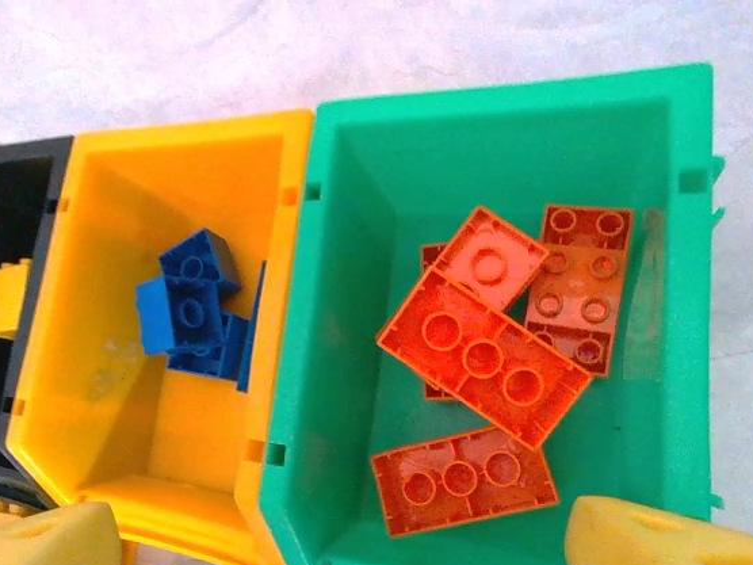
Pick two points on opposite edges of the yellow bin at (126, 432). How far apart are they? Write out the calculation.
Actual span ≈ 17.9 cm
Edges: (149, 544), (165, 128)
Span in pixels = √((165 - 149)² + (544 - 128)²) = 416 px
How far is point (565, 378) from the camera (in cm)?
17.4
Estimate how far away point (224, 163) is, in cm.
22.3
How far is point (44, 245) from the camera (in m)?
0.23
